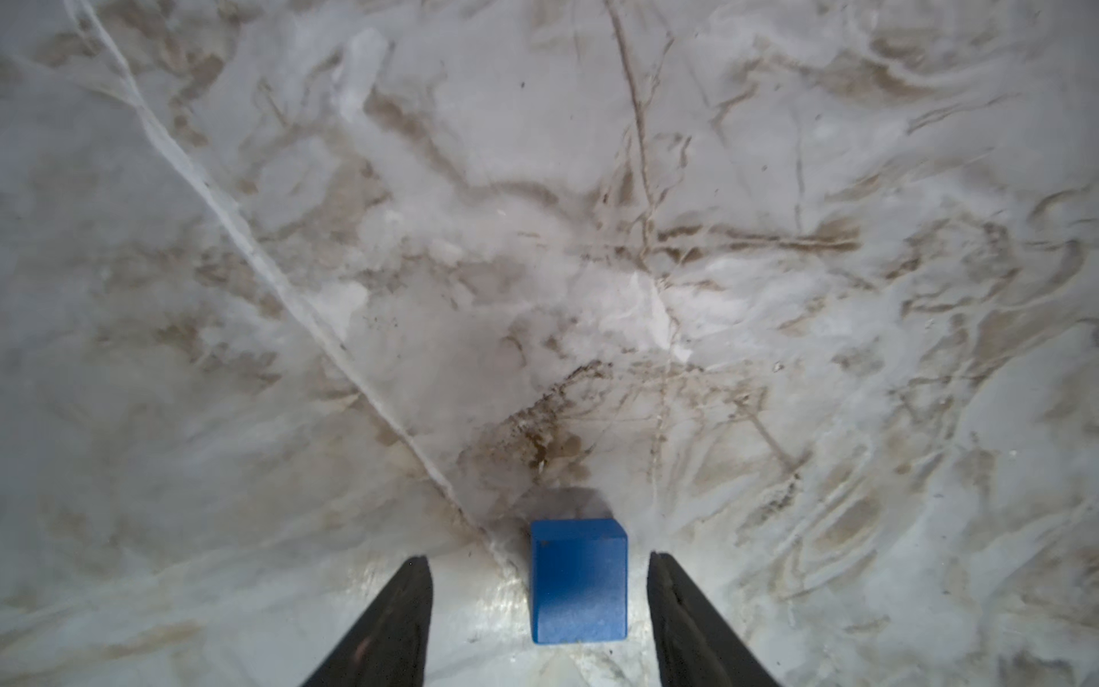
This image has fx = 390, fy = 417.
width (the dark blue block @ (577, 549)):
3 centimeters.
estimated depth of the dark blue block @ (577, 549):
12 centimeters.
